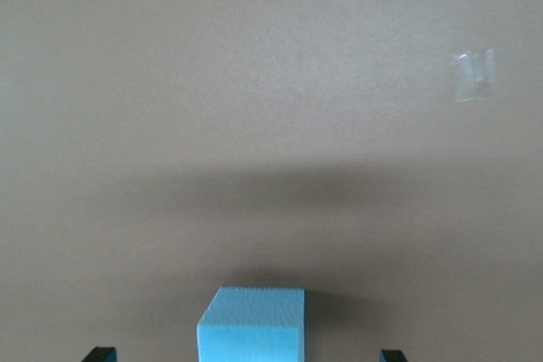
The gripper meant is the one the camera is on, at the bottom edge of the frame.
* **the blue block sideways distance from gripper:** 0.2 in to the left
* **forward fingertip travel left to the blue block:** 3.2 in
